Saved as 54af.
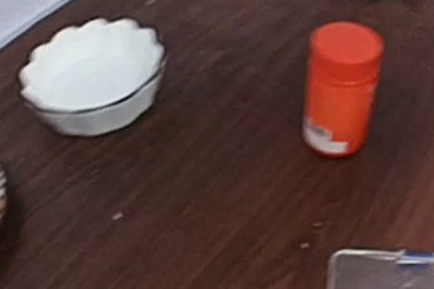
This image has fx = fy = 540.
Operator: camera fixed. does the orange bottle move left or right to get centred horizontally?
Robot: left
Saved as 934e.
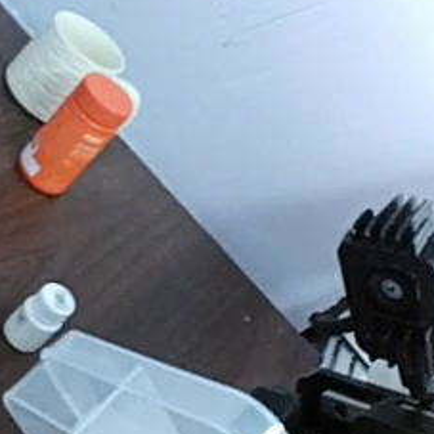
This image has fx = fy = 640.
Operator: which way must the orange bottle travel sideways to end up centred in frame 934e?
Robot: right
